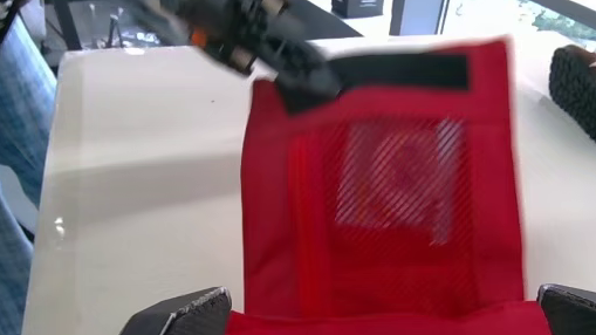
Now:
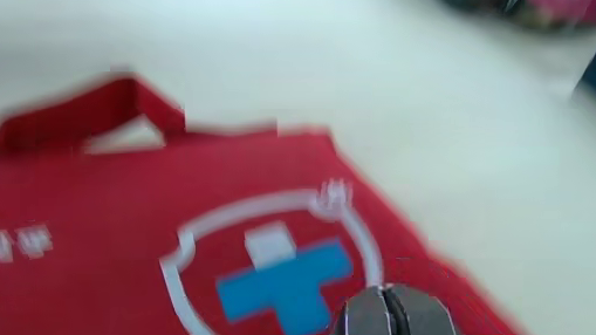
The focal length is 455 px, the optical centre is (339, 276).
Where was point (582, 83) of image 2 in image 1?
out of view
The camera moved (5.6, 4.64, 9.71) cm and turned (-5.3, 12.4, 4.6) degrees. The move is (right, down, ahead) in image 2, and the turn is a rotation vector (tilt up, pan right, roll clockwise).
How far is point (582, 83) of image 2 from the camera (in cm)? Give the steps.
Same point in image 1: out of view, so can't triangulate
Estimated depth ≈ 37.5 cm
